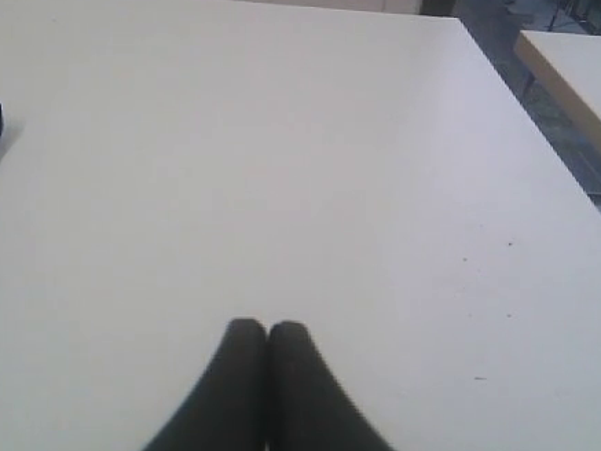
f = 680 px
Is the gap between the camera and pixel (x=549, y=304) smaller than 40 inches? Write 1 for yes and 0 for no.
1
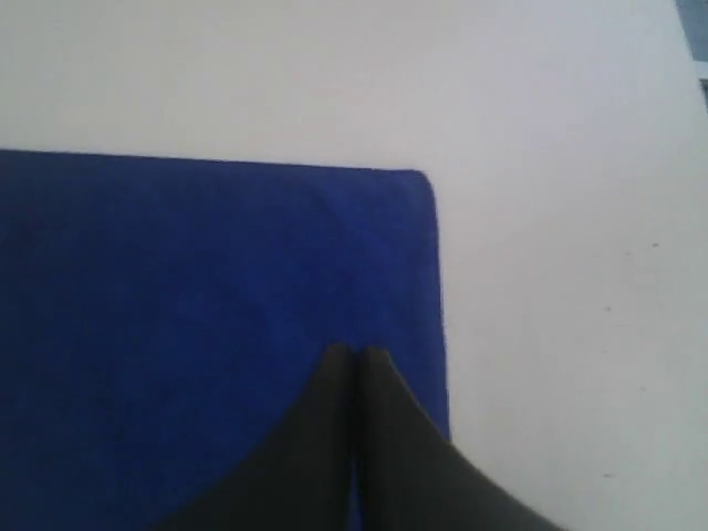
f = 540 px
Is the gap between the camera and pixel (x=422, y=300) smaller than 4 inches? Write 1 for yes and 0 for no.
0
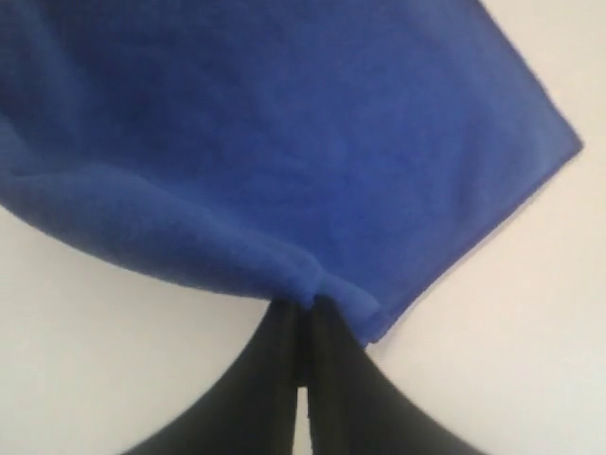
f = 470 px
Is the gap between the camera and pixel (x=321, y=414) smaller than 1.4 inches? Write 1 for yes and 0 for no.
0
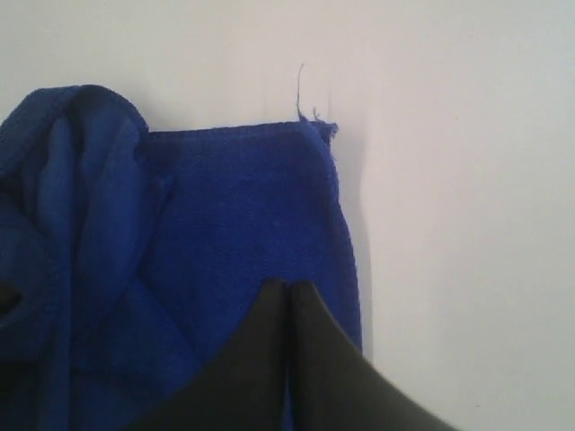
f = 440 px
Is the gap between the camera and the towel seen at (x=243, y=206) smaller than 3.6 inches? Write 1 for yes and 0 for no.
0
